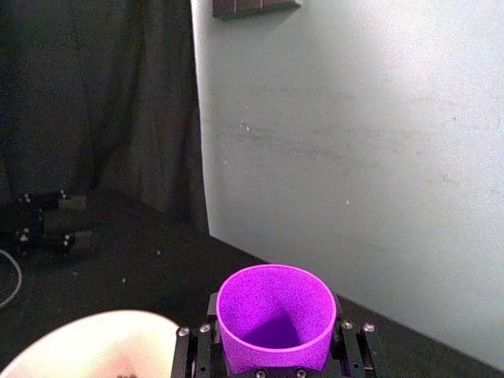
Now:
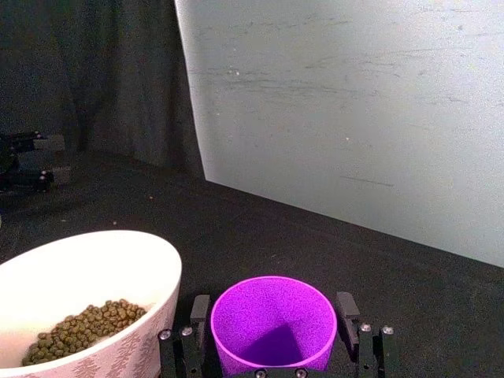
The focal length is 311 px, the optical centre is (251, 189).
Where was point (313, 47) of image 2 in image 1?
[319, 115]
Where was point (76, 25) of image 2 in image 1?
[103, 76]
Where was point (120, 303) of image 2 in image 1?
[131, 377]
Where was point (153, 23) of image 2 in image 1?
[173, 76]
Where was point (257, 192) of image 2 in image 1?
[257, 240]
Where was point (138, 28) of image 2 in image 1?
[159, 80]
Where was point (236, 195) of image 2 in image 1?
[239, 257]
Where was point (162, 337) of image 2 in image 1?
on the gripper
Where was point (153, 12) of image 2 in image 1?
[175, 68]
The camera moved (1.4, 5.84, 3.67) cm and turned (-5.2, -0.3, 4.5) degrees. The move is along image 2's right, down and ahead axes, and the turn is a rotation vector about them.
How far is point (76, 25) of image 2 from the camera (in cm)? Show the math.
Same point in image 1: (103, 76)
Lens distortion: small
Corrected for the turn = (103, 76) rotated by (5.2, 0.3, -4.5) degrees = (90, 56)
Disparity in y = 56 - 25 = 31 px
Pixels from centre = 56 - 189 = -133 px
Depth = (focal length · move down - pixels from centre · move ahead) / disparity = (311 · 5.84 - (-133) · 3.67) / 31 = (1816.24 - (-488.11)) / 31 = 2304.35 / 31 = 74.3 cm
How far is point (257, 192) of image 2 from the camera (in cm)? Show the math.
Same point in image 1: (257, 240)
Lens distortion: small
Corrected for the turn = (257, 240) rotated by (5.2, 0.3, -4.5) degrees = (261, 211)
Disparity in y = 211 - 192 = 19 px
Pixels from centre = 211 - 189 = 22 px
Depth = (focal length · move down - pixels from centre · move ahead) / disparity = (311 · 5.84 - 22 · 3.67) / 19 = (1816.24 - 80.74) / 19 = 1735.5 / 19 = 91.3 cm
